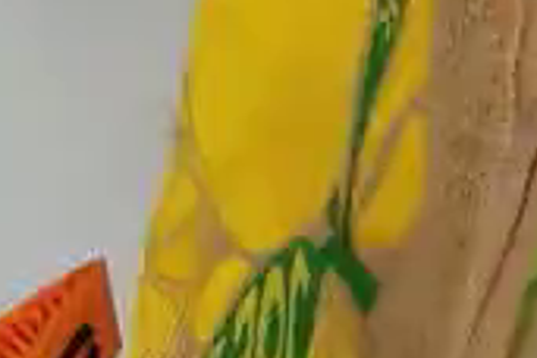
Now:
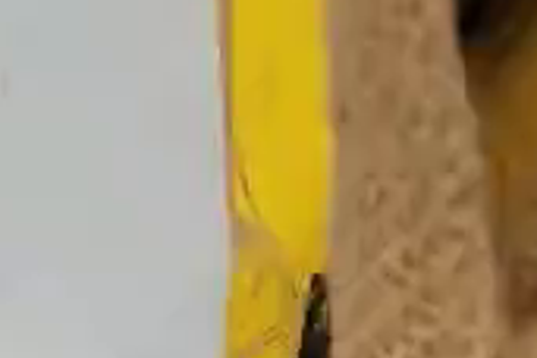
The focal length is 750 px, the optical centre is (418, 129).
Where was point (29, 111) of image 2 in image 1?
out of view
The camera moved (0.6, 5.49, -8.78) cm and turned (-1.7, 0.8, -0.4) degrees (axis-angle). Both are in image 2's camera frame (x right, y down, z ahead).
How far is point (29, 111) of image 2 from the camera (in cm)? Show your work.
In image 1: out of view, so can't triangulate
Depth by eye ≈ 51.6 cm
